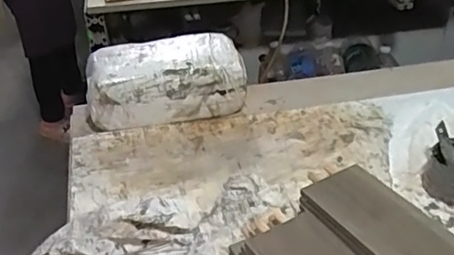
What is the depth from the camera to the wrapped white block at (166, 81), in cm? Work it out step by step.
Edge pixels: (86, 93), (247, 73)
True size across the line of sight ≈ 26.4 cm
Size in the image = √((247 - 86)² + (93 - 73)²) = 162 px
Focal length ≈ 530 px
Depth = focal length × true size / size in the image = 530 × 26.4 / 162 = 86.4 cm
